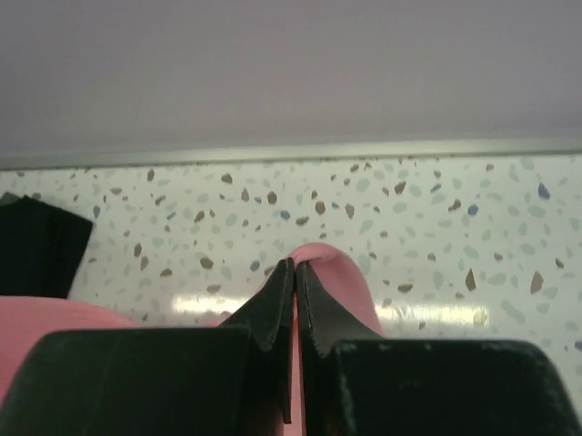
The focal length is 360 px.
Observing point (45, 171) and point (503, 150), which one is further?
point (45, 171)

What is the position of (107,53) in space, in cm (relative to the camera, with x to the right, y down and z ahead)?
(-19.7, -17.6, 36.5)

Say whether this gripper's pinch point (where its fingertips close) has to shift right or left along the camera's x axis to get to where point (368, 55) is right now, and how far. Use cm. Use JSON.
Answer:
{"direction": "right", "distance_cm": 7.1}

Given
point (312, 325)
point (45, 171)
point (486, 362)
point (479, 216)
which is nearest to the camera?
point (486, 362)

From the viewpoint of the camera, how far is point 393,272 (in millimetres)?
455

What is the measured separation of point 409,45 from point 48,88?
16.48 inches

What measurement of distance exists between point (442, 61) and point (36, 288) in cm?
58.8

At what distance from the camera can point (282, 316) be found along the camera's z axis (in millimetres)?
86

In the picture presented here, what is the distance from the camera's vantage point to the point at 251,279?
0.48 meters

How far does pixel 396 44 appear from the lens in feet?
1.10

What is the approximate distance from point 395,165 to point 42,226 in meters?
0.52

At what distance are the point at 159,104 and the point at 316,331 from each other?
451 mm

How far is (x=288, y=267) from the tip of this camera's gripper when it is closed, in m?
0.02

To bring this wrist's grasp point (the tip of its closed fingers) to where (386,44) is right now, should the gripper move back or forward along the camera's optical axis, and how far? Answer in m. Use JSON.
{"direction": "forward", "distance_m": 0.185}

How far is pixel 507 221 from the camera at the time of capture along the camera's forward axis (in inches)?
17.62

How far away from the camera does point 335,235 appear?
1.578 ft

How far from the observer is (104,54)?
0.37 m

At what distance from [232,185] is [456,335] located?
1.681ft

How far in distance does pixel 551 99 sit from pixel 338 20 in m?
0.27

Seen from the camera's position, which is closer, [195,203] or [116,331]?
[116,331]

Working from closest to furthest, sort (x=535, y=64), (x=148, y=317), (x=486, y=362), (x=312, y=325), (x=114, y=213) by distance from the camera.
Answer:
(x=486, y=362) → (x=312, y=325) → (x=535, y=64) → (x=148, y=317) → (x=114, y=213)

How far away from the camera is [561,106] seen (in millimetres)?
415

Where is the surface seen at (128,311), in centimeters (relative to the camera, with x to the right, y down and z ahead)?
(-24.0, 12.4, 50.4)

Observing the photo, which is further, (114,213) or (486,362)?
(114,213)

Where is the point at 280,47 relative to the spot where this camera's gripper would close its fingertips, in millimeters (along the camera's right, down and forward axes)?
(-16, -190, 197)

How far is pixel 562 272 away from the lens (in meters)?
0.42

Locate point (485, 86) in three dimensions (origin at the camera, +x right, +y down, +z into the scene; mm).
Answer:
(204, -150, 387)
